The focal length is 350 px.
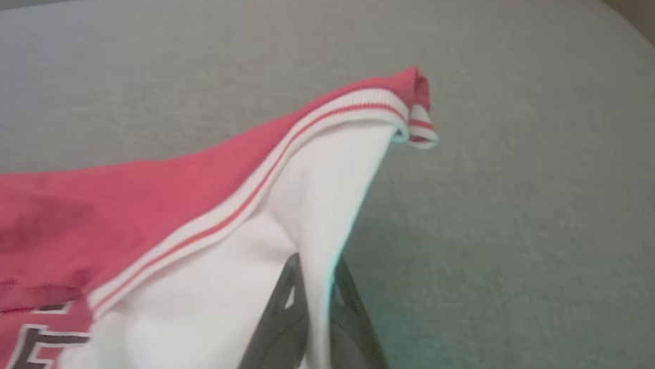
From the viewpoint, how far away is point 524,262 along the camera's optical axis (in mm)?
184

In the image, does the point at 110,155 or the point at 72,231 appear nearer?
the point at 72,231

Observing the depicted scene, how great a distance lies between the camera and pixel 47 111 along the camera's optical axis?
23.6 centimetres

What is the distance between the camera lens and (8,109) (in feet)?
0.783

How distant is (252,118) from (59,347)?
166 mm

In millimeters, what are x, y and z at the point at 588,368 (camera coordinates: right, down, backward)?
(123, 86, -155)

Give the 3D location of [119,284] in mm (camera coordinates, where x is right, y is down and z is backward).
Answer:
(-95, 45, -149)

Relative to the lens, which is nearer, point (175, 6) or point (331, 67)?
point (331, 67)

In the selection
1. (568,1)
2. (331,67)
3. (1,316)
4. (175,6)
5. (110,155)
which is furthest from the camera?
(568,1)

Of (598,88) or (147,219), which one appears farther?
(598,88)

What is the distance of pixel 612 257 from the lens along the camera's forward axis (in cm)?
18.8

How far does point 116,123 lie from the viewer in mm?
229

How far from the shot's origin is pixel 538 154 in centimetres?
22.7

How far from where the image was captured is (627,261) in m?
0.186

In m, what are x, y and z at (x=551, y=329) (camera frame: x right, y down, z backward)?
(0.110, 0.071, -0.165)

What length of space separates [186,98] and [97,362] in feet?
0.570

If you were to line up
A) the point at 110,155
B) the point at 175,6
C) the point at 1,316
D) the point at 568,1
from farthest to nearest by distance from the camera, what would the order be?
1. the point at 568,1
2. the point at 175,6
3. the point at 110,155
4. the point at 1,316

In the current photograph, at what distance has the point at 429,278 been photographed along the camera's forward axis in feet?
0.582

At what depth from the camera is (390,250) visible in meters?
0.185

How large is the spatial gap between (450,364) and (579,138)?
0.175 meters

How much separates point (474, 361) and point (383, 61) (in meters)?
0.211

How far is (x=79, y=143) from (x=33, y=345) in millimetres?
127

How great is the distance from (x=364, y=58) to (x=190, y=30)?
144mm
